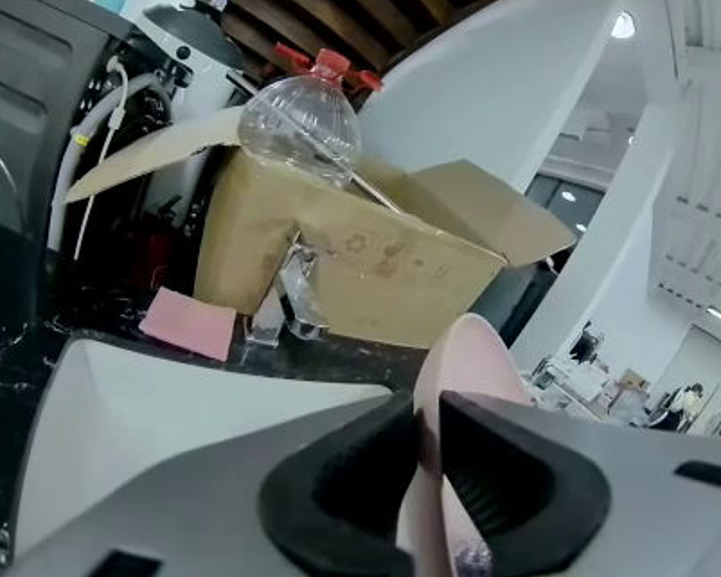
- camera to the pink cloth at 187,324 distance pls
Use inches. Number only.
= 12.9
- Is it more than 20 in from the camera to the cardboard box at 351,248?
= No.
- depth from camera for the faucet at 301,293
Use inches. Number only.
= 12.6
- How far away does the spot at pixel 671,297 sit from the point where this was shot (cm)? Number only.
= 317.8
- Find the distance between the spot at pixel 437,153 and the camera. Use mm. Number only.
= 1108
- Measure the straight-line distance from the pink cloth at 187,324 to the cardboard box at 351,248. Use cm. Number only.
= 24.3
